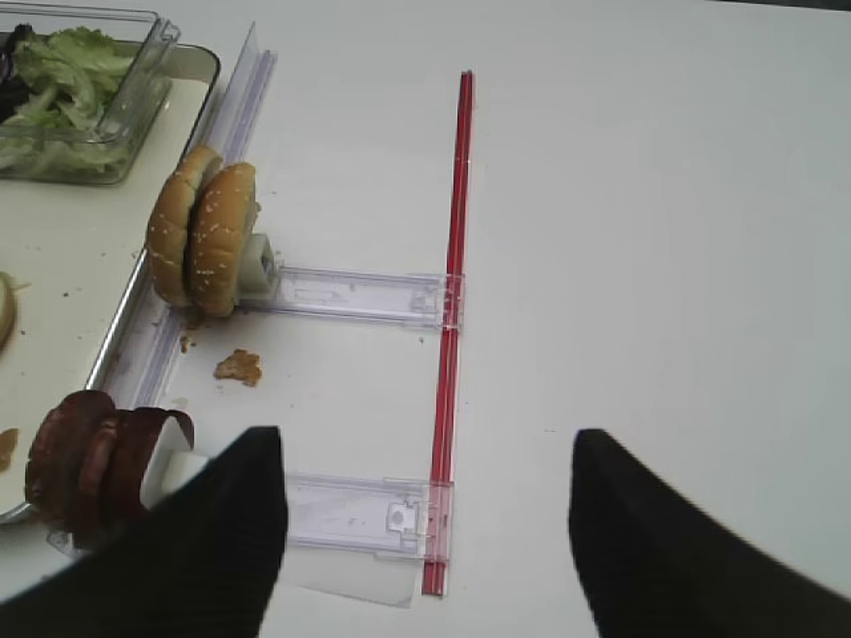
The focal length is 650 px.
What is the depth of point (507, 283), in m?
0.414
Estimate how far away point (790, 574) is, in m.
0.075
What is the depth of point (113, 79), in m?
0.473
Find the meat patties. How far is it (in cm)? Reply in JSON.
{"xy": [92, 459], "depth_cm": 27.8}
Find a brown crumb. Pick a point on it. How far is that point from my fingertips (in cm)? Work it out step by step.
Where the fingertips would meet: pixel (426, 431), depth ~ 12.2 cm
Brown crumb: pixel (238, 366), depth ~ 37.2 cm
Forward = object depth - fingertip depth = 37.2 - 12.2 = 25.0 cm
Right of the fingertips ~ -10.9 cm
Down from the fingertips ~ 1.3 cm
Straight-line distance = sqrt(forward**2 + right**2 + down**2) = sqrt(25.0**2 + (-10.9)**2 + 1.3**2) = 27.3 cm
